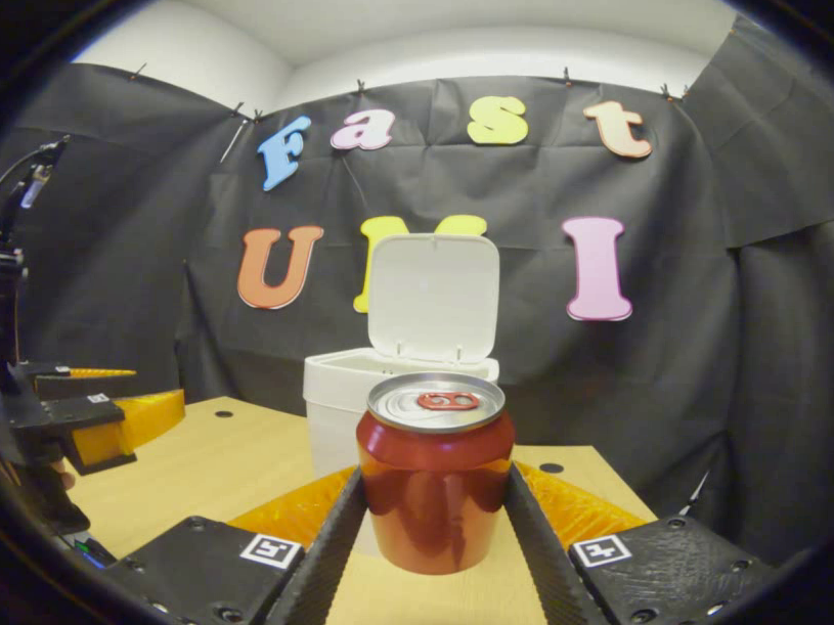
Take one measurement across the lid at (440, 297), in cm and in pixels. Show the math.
Physical size: about 19.4 cm
Edge pixels: (369, 294), (498, 300)
Size in the image = sqrt((498 - 369)^2 + (300 - 294)^2) = 129 px
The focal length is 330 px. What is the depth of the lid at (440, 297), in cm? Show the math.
Distance = focal length * physical size / size in the image = 330 * 19.4 / 129 = 49.6 cm
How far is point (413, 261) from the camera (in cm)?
47.0
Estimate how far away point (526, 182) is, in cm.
80.5
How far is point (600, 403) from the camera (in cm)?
72.3
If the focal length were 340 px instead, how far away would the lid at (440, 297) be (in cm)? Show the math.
Distance = focal length * physical size / size in the image = 340 * 19.4 / 129 = 51.1 cm
